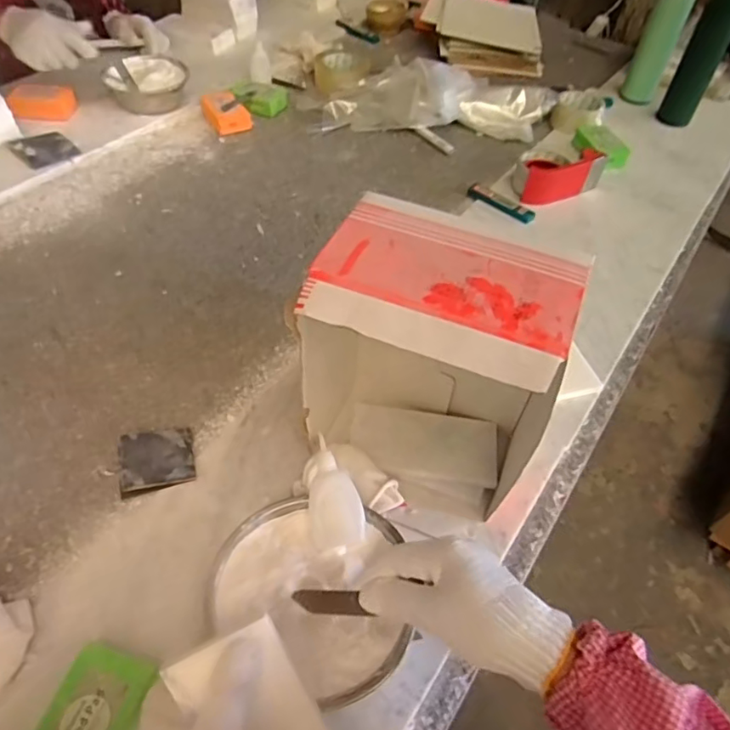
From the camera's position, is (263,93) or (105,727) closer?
(105,727)

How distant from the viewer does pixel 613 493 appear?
1.537m

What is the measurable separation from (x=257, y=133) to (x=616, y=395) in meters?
0.786

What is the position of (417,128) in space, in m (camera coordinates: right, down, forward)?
(0.098, -0.438, 1.064)

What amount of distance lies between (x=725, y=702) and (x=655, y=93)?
1360mm

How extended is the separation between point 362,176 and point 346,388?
0.506 metres

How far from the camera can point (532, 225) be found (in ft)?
2.924

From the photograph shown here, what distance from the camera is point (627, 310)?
0.769 meters

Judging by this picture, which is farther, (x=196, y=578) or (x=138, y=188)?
(x=138, y=188)

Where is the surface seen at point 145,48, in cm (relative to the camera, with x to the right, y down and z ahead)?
(-44.6, -64.1, 117.6)

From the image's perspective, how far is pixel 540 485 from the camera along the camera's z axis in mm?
574

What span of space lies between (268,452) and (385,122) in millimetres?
766

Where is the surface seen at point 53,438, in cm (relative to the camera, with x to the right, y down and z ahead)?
(-32.6, 7.8, 59.0)

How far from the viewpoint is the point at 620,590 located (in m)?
1.348

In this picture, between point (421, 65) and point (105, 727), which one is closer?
point (105, 727)

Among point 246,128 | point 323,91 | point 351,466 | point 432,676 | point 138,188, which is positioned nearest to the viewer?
point 432,676

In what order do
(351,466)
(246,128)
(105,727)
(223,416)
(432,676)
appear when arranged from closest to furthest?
1. (105,727)
2. (432,676)
3. (351,466)
4. (223,416)
5. (246,128)

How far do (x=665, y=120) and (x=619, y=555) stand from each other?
40.51 inches

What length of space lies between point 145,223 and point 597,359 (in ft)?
2.163

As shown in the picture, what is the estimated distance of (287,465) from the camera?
56.8 centimetres

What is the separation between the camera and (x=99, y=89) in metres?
1.086

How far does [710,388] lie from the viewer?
1.787 m

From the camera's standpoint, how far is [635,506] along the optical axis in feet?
4.966
